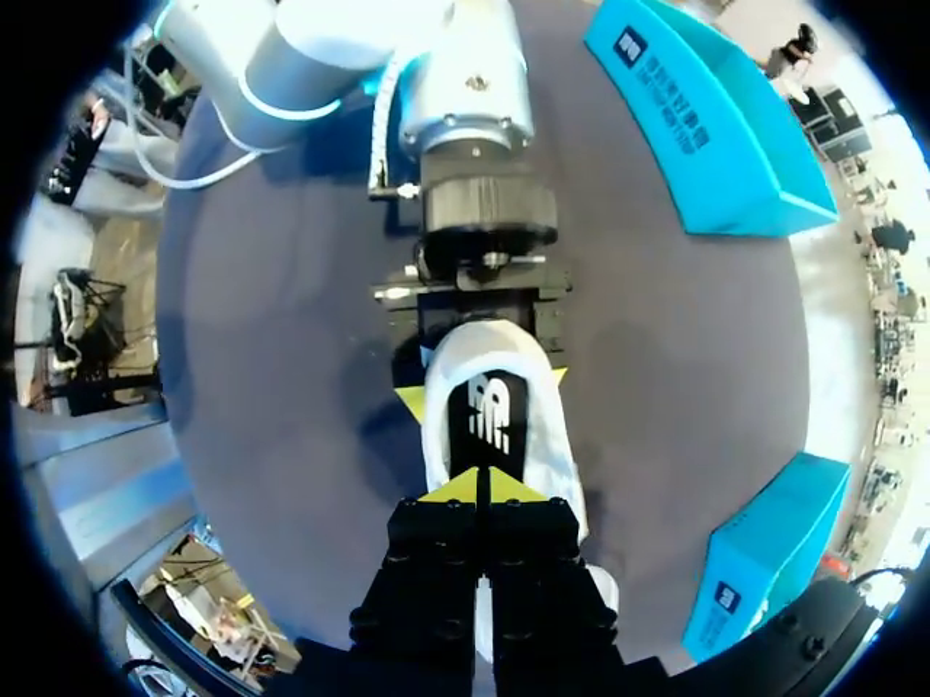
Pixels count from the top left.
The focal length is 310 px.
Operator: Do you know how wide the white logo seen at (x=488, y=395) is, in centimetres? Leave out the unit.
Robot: 2.6
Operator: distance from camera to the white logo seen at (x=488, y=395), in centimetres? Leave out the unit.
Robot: 21.3
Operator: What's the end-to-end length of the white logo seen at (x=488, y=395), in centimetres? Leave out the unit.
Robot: 4.6
